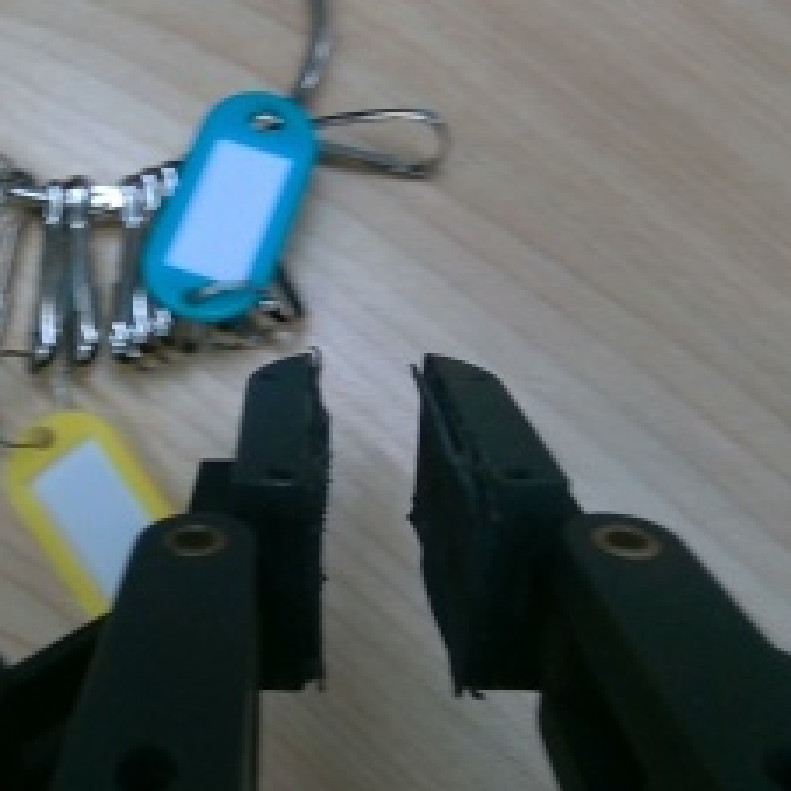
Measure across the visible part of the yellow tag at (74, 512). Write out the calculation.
Actual size ≈ 2.2 cm
Opposite edges: (36, 540), (139, 466)
Apparent size = √((139 - 36)² + (540 - 466)²) = 127 px
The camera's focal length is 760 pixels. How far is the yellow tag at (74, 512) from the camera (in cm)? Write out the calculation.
Distance = focal length × actual size / apparent size = 760 × 2.2 / 127 = 13.2 cm
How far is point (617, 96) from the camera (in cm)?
16.0
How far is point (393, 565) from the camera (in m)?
0.138
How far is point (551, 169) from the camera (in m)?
0.156
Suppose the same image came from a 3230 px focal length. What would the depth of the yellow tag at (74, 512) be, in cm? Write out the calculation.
Distance = focal length × actual size / apparent size = 3230 × 2.2 / 127 = 56.0 cm
